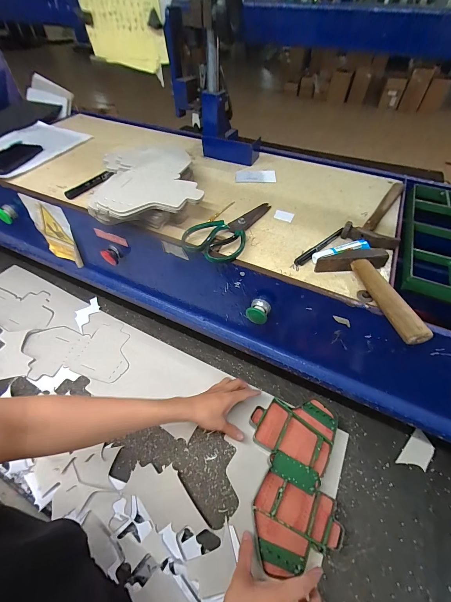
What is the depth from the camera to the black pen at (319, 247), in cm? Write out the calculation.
Opposite edges: (294, 265), (343, 228)
Actual span across the line of sight ≈ 10.6 cm
Span in pixels = √((343 - 294)² + (265 - 228)²) = 61 px
Focal length ≈ 270 px
Distance from the camera = focal length · actual span / span in pixels = 270 · 10.6 / 61 = 46.9 cm
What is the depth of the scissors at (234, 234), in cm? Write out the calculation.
Opposite edges: (181, 237), (269, 209)
Actual span across the line of sight ≈ 17.1 cm
Span in pixels = √((269 - 181)² + (237 - 209)²) = 92 px
Distance from the camera = focal length · actual span / span in pixels = 270 · 17.1 / 92 = 50.2 cm
